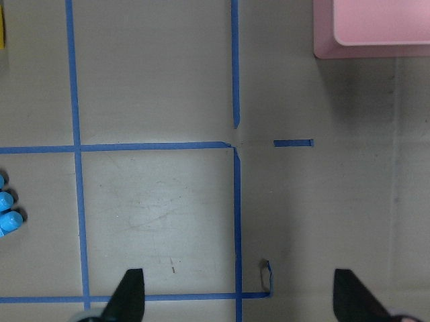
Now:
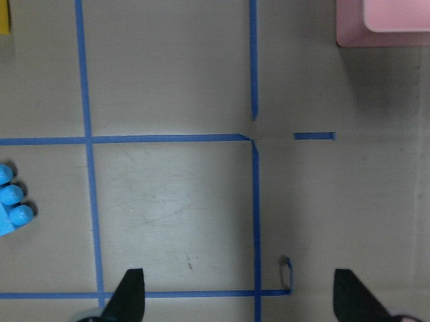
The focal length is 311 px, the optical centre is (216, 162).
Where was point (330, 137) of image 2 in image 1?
[308, 144]
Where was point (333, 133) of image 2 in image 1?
[312, 140]
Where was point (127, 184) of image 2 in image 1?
[113, 190]
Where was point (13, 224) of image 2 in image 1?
[3, 229]
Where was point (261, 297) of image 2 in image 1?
[242, 300]
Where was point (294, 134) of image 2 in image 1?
[274, 141]
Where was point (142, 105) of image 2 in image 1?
[128, 114]
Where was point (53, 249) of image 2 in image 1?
[42, 253]
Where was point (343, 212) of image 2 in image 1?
[323, 217]
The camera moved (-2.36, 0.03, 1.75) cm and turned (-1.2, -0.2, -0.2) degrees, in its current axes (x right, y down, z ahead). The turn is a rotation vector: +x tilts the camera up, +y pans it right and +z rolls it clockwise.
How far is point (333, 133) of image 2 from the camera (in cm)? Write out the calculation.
Match in image 1: (312, 140)
Lens distortion: small
With the camera's turn undone = (312, 140) rotated by (1.2, 0.2, 0.2) degrees = (313, 134)
Parallax in x = 313 − 333 = -20 px
Pixels from centre = 313 − 216 = 97 px
Depth = (focal length × move right − pixels from centre × move ahead) / parallax = (311 × (-2.36) − 97 × 1.75) / (-20) = (-733.96 − 169.75) / (-20) = -903.71 / (-20) = 45.2 cm
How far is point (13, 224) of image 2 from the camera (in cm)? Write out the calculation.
Match in image 1: (3, 229)
Lens distortion: small
With the camera's turn undone = (3, 229) rotated by (1.2, 0.2, 0.2) degrees = (5, 221)
Parallax in x = 5 − 13 = -8 px, too small to triangulate
Depth ≈ 43.7 cm
